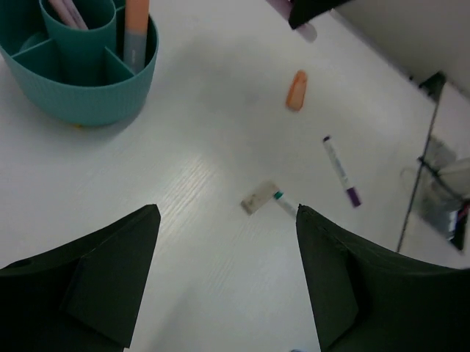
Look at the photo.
How deep is the orange highlighter at [137, 47] relative to the fingertips, in the gripper's pointing direction (m)? -> 0.233
how far r the fingers from the teal cup at [81, 47]
(Unit: m) -> 0.234
Where is the purple-ended pen at [351, 192] left-right relative to the gripper fingers, and how far (m)? Positive means left. -> -0.188
What is the projected distance from the fingertips to the purple-ended pen at [351, 192] along the approach direction (m)? -> 0.189
